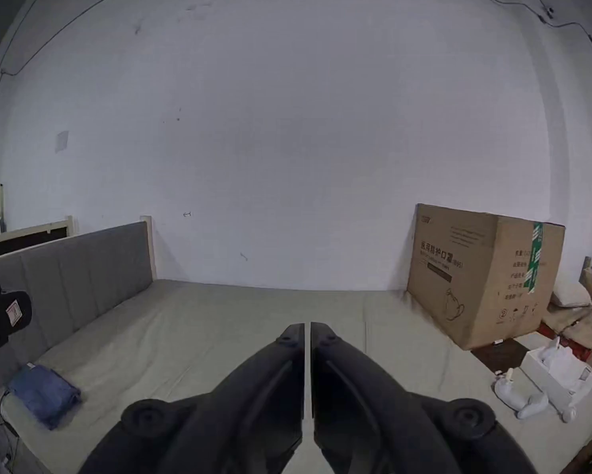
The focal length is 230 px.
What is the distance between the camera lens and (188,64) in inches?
38.82

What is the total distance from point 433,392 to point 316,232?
0.882 m

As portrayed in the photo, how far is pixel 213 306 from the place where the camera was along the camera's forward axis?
0.950 metres

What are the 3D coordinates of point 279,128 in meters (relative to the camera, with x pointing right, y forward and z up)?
(-0.087, 1.063, 0.552)

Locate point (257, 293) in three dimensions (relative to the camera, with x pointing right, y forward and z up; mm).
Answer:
(-199, 1129, -289)

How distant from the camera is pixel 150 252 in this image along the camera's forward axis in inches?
45.82

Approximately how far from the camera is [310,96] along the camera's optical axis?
40.26 inches

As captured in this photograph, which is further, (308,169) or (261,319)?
(308,169)

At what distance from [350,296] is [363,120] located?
0.916 m

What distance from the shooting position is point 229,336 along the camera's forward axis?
73.9 centimetres

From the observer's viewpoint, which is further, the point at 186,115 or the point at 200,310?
the point at 186,115

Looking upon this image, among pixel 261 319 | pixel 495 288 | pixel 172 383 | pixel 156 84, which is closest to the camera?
pixel 172 383

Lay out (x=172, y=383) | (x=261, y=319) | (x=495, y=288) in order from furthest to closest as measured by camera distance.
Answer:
(x=261, y=319)
(x=495, y=288)
(x=172, y=383)

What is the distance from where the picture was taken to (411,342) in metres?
0.692

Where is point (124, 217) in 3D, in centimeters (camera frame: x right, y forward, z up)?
(-108.4, 115.9, 11.8)

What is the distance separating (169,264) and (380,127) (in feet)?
4.626

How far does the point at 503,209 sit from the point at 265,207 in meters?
1.520

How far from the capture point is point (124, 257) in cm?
92.1

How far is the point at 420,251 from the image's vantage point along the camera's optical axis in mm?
1065

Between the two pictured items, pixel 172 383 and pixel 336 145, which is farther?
pixel 336 145

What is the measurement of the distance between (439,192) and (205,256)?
4.460 feet

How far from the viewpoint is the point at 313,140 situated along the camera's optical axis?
1.069 metres

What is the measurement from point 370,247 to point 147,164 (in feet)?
4.472
